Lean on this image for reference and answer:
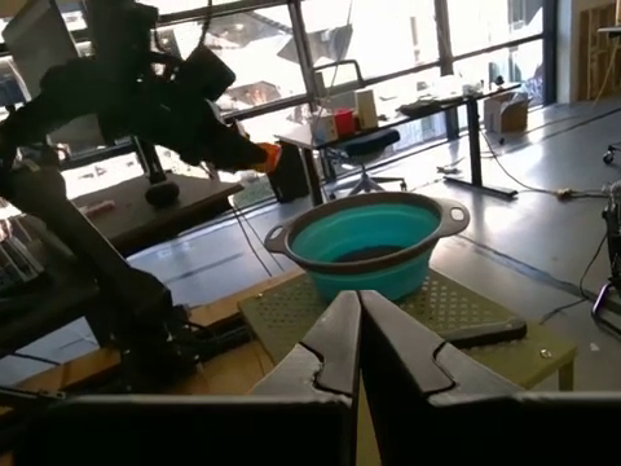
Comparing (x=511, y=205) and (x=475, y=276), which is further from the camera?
(x=511, y=205)

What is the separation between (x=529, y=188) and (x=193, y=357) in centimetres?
307.6

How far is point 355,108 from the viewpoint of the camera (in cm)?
259.9

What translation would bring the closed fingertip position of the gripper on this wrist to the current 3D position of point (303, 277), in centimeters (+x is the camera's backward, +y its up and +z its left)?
(-47.1, -4.3, 2.3)

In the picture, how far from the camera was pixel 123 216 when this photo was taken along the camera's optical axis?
109.1 cm

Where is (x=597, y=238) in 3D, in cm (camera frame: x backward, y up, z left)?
(-230.9, -3.3, -163.5)

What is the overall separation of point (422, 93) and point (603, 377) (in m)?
2.18

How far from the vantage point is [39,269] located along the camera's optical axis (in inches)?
39.90

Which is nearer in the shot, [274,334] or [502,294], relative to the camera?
[274,334]

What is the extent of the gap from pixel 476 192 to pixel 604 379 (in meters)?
2.03

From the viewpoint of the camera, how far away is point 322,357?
68 mm

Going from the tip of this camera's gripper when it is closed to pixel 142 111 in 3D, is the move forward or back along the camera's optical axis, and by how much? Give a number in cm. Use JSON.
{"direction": "forward", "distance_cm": 31.8}

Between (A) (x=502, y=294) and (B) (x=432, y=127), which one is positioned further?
(B) (x=432, y=127)

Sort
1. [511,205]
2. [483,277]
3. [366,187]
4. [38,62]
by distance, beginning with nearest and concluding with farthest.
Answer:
1. [38,62]
2. [483,277]
3. [511,205]
4. [366,187]

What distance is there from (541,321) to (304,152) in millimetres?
1719

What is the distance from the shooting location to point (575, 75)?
463.9cm

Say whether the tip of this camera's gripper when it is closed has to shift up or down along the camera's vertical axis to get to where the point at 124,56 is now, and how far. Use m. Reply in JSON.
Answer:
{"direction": "up", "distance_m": 0.195}

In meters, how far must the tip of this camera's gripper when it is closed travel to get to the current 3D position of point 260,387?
0.05

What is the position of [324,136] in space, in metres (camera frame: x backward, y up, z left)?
(-2.439, 0.563, -0.082)

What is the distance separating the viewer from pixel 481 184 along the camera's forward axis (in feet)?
10.97

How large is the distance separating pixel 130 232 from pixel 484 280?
1.87m

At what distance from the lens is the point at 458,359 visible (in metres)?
0.07

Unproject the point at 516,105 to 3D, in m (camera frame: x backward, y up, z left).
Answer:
(-4.297, 1.341, -2.173)

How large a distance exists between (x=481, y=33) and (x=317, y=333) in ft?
17.17

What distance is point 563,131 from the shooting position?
4123mm

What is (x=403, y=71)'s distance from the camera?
13.772 feet

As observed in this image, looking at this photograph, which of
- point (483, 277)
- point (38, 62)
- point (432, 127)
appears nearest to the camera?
point (38, 62)
